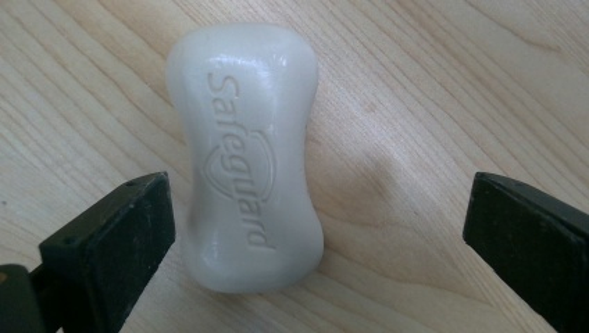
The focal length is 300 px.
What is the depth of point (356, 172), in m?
0.126
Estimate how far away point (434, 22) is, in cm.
12.0
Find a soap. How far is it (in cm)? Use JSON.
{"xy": [245, 151], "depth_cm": 9.3}
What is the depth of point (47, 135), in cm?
12.0
